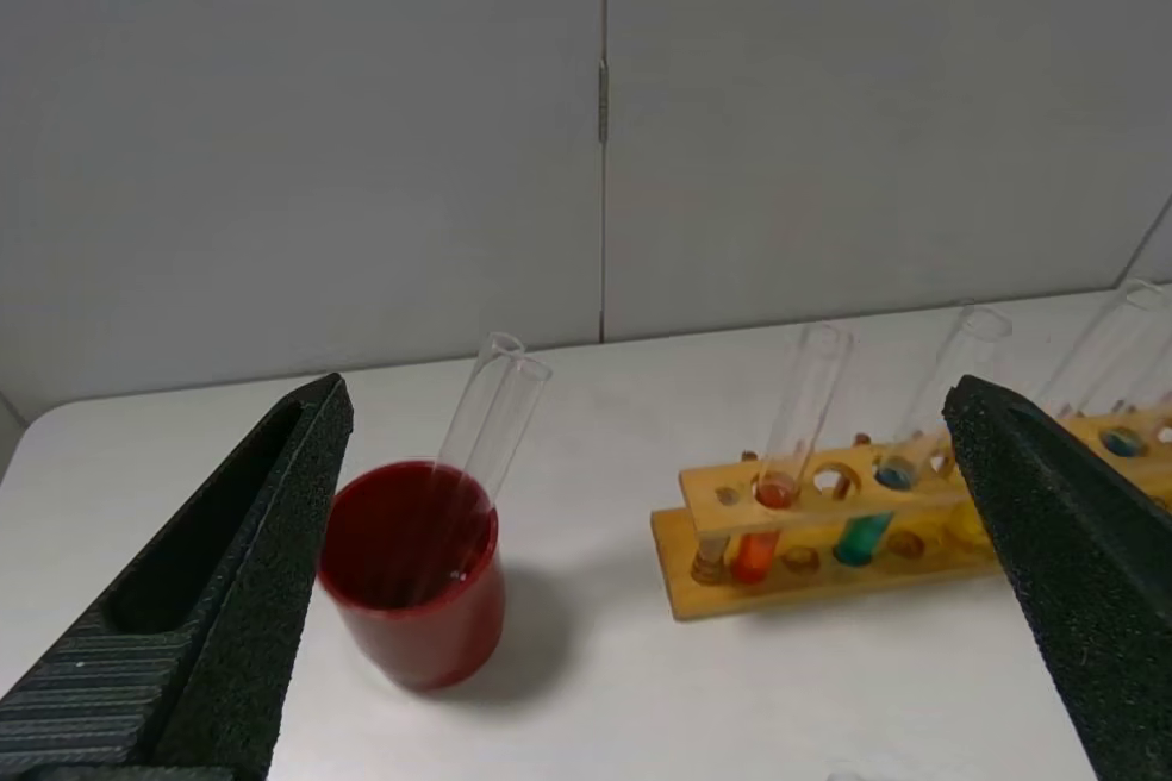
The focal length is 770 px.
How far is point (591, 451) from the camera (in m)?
0.488
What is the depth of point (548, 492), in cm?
46.7
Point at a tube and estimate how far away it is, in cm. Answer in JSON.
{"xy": [971, 349], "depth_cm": 52.6}
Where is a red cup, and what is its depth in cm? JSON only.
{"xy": [426, 641], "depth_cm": 34.1}
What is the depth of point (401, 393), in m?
0.524
